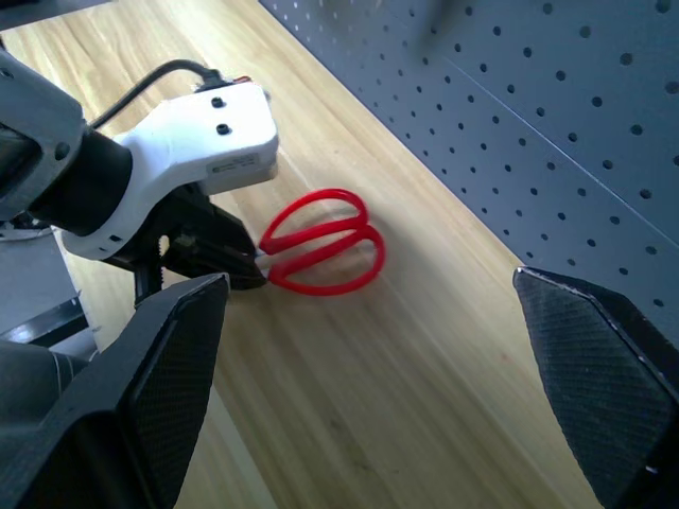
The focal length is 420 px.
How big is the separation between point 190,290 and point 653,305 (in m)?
0.304

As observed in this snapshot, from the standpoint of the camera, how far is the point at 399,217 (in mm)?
331

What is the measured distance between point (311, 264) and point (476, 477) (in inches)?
6.83

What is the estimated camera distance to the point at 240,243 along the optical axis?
0.274 m

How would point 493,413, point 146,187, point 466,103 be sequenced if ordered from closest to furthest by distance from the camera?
point 146,187 → point 493,413 → point 466,103

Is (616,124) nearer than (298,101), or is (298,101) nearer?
(616,124)

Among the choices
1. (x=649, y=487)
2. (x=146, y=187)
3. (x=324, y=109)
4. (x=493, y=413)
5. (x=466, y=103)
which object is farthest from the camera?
(x=324, y=109)

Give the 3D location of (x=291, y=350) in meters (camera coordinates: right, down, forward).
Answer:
(-0.028, 0.066, 0.278)

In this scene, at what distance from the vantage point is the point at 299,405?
0.260 metres

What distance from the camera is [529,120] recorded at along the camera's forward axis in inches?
10.85

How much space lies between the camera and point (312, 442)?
249 millimetres

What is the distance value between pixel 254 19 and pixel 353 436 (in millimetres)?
456

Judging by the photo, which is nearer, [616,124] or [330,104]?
[616,124]

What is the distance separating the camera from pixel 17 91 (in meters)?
0.150

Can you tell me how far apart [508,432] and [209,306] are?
0.230m

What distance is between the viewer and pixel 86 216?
0.190m

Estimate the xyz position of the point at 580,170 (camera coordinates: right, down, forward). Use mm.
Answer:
(157, -52, 262)

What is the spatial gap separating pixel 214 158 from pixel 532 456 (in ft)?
0.797

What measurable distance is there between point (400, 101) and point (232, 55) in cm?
19.2

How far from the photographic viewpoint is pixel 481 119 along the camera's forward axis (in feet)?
1.034

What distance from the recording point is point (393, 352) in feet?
0.907

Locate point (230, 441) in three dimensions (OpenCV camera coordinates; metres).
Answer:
(-0.062, 0.115, 0.249)

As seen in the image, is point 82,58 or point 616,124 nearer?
point 616,124
